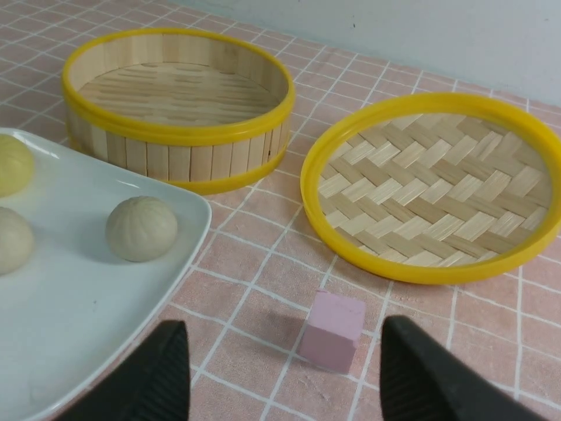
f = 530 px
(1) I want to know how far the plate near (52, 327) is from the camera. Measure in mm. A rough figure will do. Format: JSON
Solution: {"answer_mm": 340}
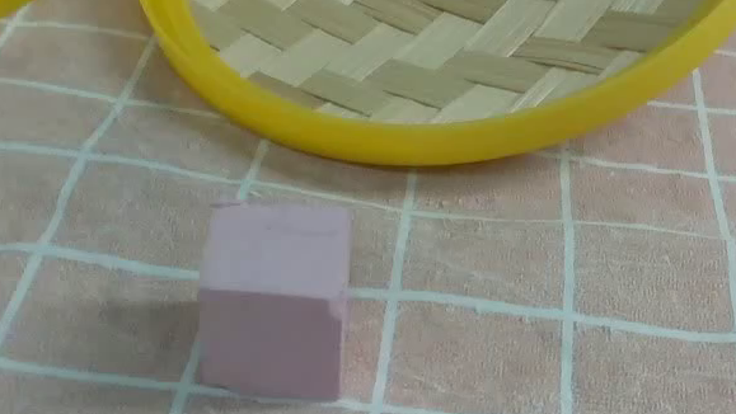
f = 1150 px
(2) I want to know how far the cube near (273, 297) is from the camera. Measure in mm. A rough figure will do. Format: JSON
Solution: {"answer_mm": 262}
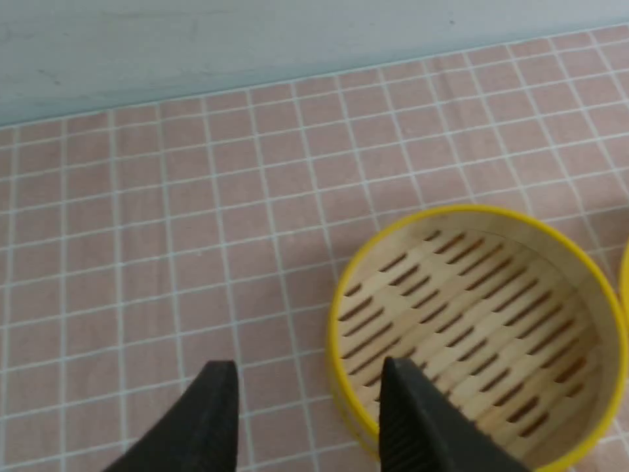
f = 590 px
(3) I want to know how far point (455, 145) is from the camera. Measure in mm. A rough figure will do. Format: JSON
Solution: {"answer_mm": 605}
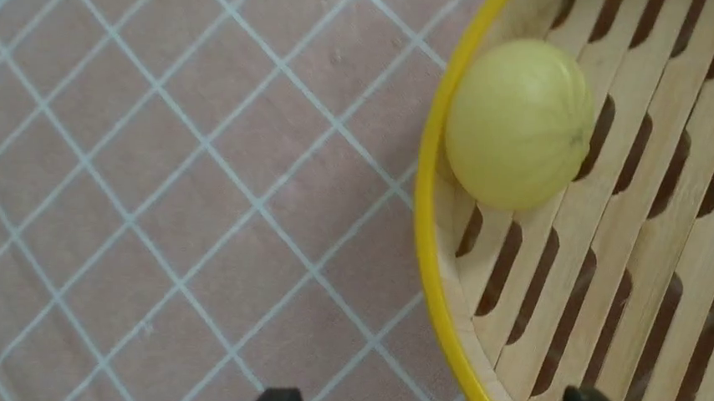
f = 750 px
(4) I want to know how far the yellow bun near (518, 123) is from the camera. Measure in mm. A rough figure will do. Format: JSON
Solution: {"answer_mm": 229}
